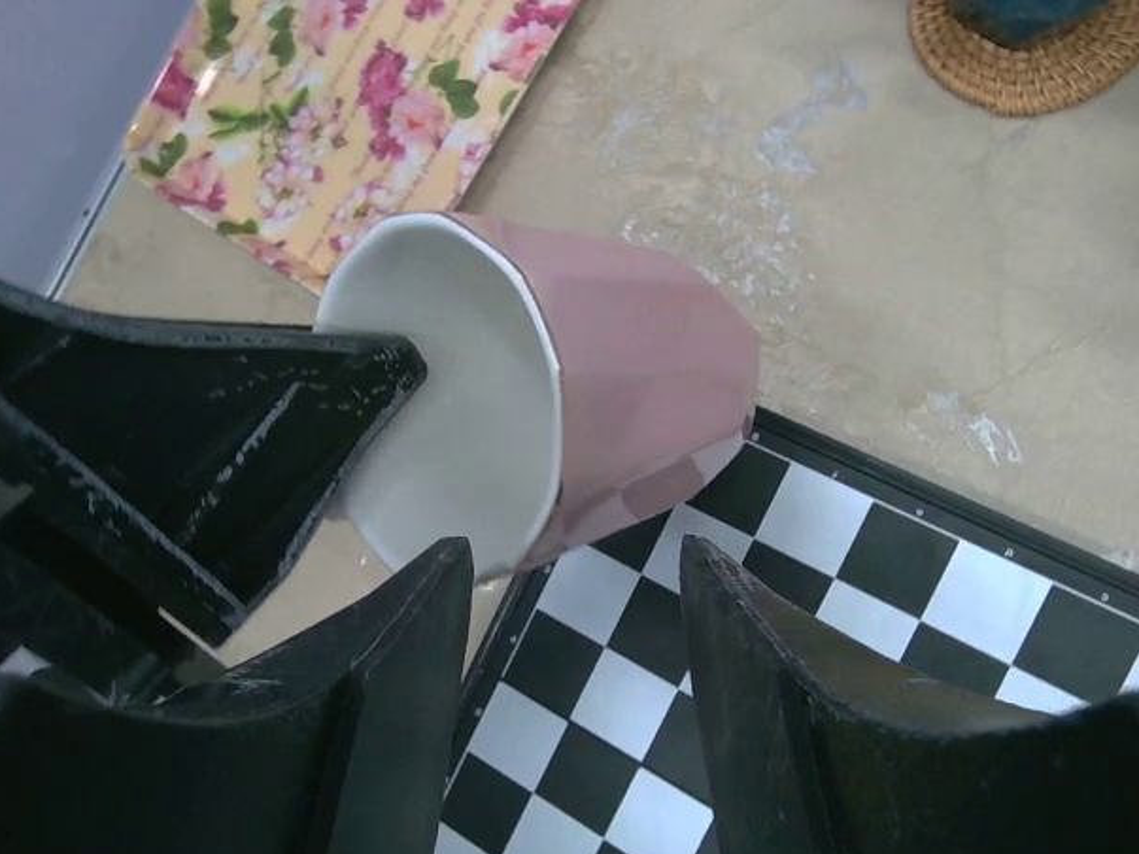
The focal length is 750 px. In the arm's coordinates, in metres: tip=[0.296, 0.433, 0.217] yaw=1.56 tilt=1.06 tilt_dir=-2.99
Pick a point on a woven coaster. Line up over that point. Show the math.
Woven coaster: pixel (1075, 65)
Going straight down, the gripper lands at: (699, 572)
Error right in the picture ≈ 0.164 m
Error up in the picture ≈ 0.208 m
Picture right, in the arm's axes = (cos(yaw), sin(yaw)) = (cos(1.56), sin(1.56)) = (0.011, 1.000)
Picture up, in the arm's axes = (-sin(yaw), cos(yaw)) = (-1.000, 0.011)
Move = error right · picture right + error up · picture up = 0.164 · (0.011, 1.000) + 0.208 · (-1.000, 0.011) = (-0.206, 0.166) m
Target = tip + move = (0.296, 0.433) + (-0.206, 0.166) = (0.090, 0.599) m
Length of the move = √((-0.206)² + 0.166²) = 0.265 m
Lined up already (within 0.02 m)? 0.265 ≥ 0.02, so no
